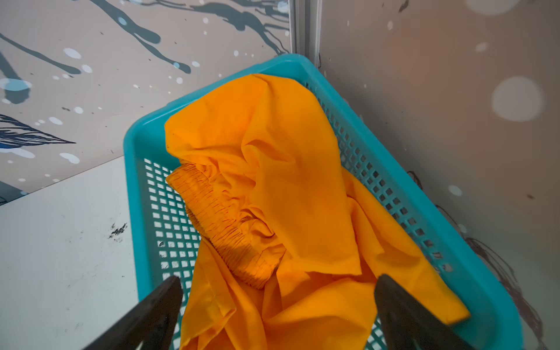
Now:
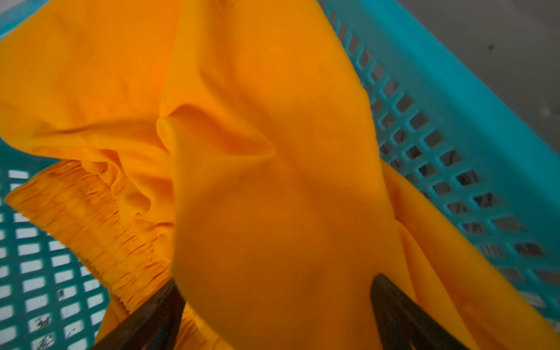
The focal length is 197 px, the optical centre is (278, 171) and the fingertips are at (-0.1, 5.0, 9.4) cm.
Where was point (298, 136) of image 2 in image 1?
[306, 155]
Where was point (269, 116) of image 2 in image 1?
[293, 146]
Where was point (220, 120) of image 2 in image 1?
[272, 146]
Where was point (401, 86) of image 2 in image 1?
[349, 136]
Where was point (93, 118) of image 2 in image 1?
[209, 144]
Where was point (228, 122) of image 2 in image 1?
[276, 147]
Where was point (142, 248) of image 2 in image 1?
[222, 210]
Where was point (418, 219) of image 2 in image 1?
[361, 196]
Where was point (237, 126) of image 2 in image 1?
[279, 149]
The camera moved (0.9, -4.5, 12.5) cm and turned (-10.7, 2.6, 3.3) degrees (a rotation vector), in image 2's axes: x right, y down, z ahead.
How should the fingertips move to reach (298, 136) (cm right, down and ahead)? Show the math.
Same point in image 1: (306, 155)
Lens distortion: small
Corrected for the turn = (306, 155) rotated by (10.7, -2.6, -3.3) degrees = (296, 116)
Parallax in y = 116 - 136 = -20 px
Pixels from centre = 116 - 171 = -55 px
Depth = (focal length × move down - pixels from centre × move ahead) / parallax = (197 × (-4.5) - (-55) × 12.5) / (-20) = (-886.5 - (-687.5)) / (-20) = -199 / (-20) = 9.9 cm
Right of the camera = (x - centre x) × depth / focal length = (298 - 278) × 9.9 / 197 = 1.0 cm
Down from the camera = (y - centre y) × depth / focal length = (136 - 171) × 9.9 / 197 = -1.8 cm
From the fingertips = (right, down, depth) - fingertips = (1.0, -1.8, 9.9) - (-0.1, 5.0, 9.4) = (1.1, -6.8, 0.5) cm
If I closed now, would that point be between the fingertips? no
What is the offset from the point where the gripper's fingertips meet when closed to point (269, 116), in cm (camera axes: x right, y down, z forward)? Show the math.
Same point in image 1: (293, 146)
Lens distortion: small
Corrected for the turn = (293, 146) rotated by (10.7, -2.6, -3.3) degrees = (282, 107)
Parallax in x = 282 - 269 = 13 px
Pixels from centre = 282 - 278 = 4 px
Depth = (focal length × move right - pixels from centre × move ahead) / parallax = (197 × 0.9 - 4 × 12.5) / 13 = (177.3 - 50) / 13 = 127.3 / 13 = 9.8 cm
Right of the camera = (x - centre x) × depth / focal length = (269 - 278) × 9.8 / 197 = -0.4 cm
Down from the camera = (y - centre y) × depth / focal length = (116 - 171) × 9.8 / 197 = -2.7 cm
From the fingertips = (right, down, depth) - fingertips = (-0.4, -2.7, 9.8) - (-0.1, 5.0, 9.4) = (-0.3, -7.7, 0.4) cm
If I closed now, would that point be between the fingertips? no
